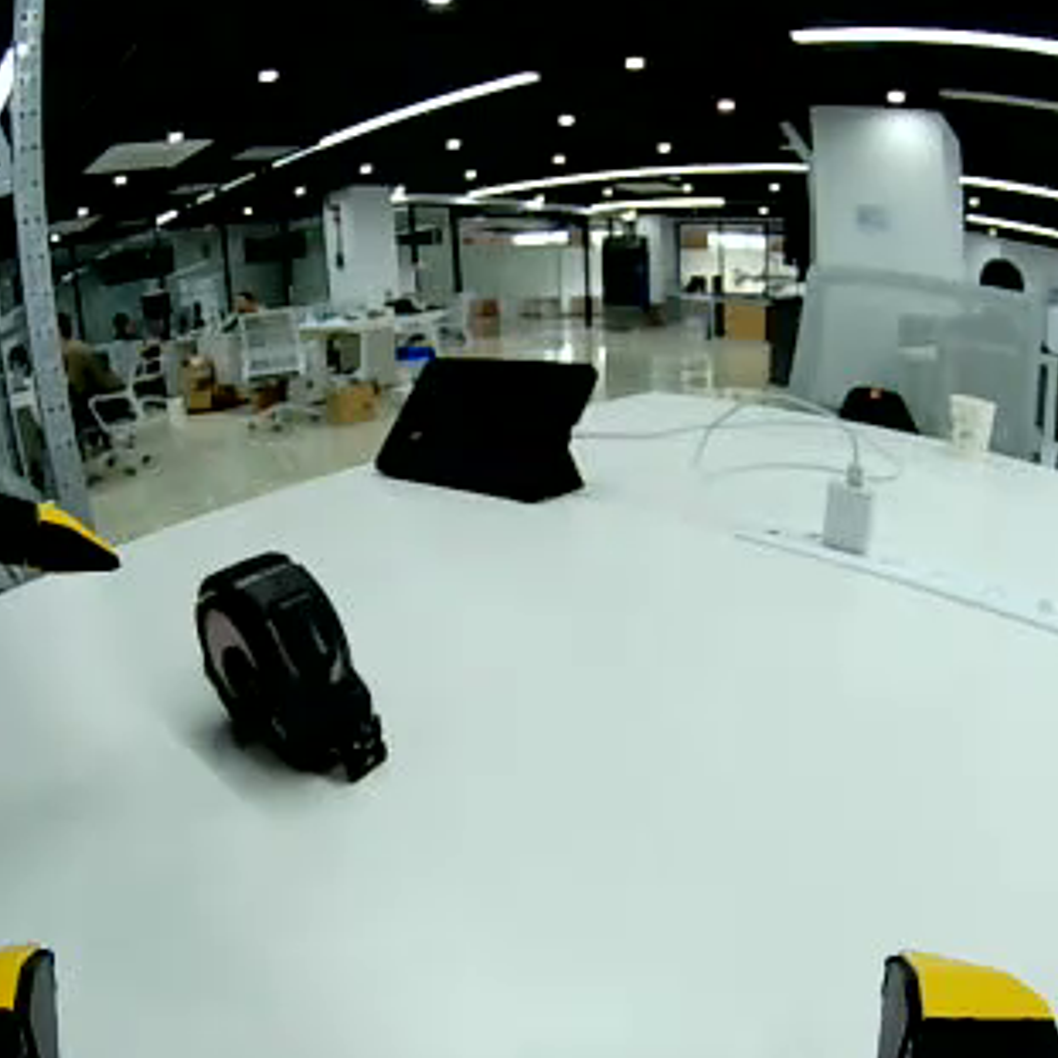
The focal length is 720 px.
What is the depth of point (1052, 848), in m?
0.215
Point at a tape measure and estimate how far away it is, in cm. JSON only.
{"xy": [284, 658], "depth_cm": 29.4}
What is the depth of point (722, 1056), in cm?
17.2
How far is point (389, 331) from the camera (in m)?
4.528
